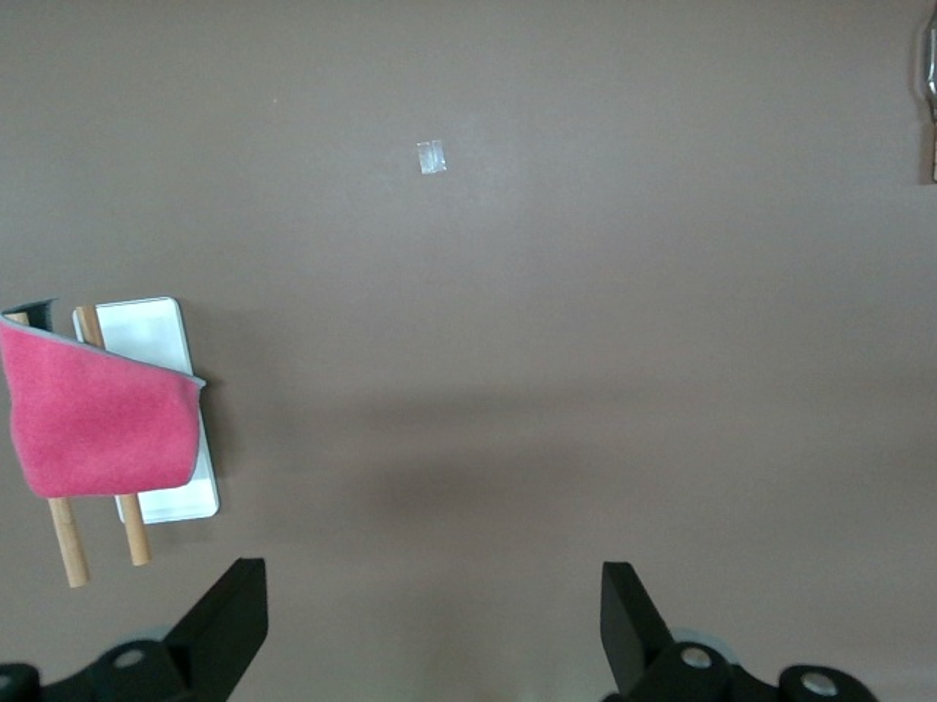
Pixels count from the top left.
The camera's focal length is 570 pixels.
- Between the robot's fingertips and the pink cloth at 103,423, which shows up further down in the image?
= the robot's fingertips
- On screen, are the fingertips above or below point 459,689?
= above
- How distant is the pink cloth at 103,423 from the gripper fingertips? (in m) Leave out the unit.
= 0.444
